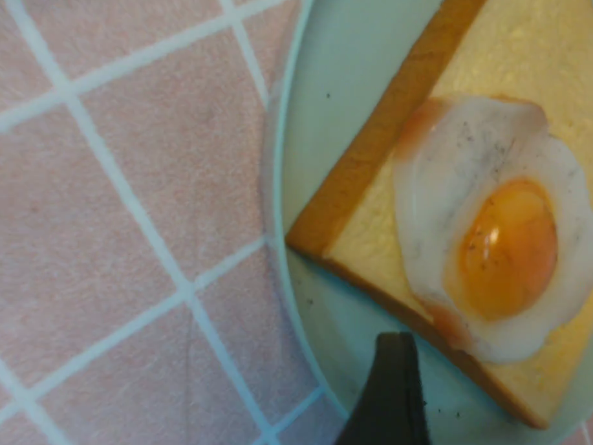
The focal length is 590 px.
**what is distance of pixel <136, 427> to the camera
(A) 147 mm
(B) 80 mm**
(A)

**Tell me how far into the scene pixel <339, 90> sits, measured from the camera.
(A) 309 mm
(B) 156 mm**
(B)

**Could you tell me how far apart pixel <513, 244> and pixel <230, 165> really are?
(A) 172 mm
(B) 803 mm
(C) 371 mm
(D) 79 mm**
(D)

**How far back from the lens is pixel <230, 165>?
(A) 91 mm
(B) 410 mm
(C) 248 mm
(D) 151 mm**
(D)

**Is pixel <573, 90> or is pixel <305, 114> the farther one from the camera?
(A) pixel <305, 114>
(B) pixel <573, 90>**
(B)

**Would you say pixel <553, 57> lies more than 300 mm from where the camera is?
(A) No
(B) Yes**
(A)

